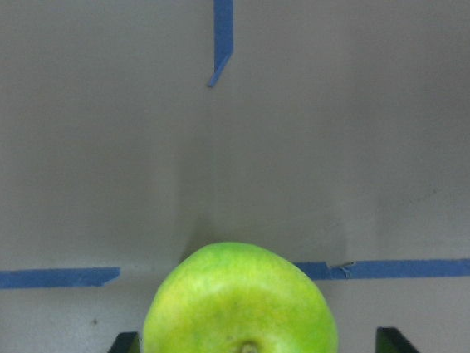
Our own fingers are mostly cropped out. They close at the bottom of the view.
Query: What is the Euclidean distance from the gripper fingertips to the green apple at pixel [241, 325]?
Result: 9 millimeters
